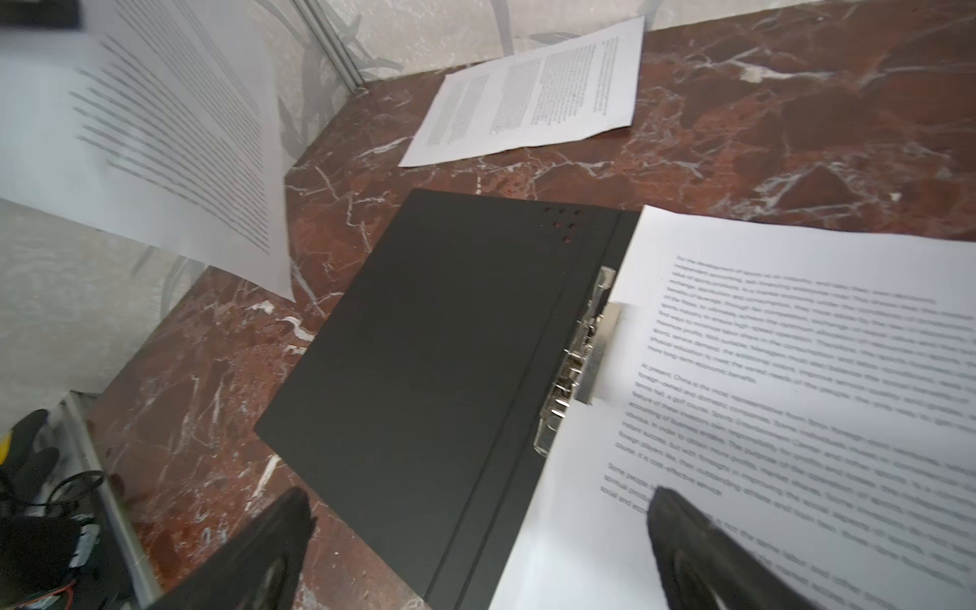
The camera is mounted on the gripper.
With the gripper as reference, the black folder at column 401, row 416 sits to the left.
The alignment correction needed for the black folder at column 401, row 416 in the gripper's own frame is 2.2 inches left and 4.4 inches down.
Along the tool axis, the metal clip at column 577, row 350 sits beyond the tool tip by 5.7 inches.
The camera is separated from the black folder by 11.0 inches.
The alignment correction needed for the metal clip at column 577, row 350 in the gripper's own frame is 3.0 inches right and 1.9 inches down.
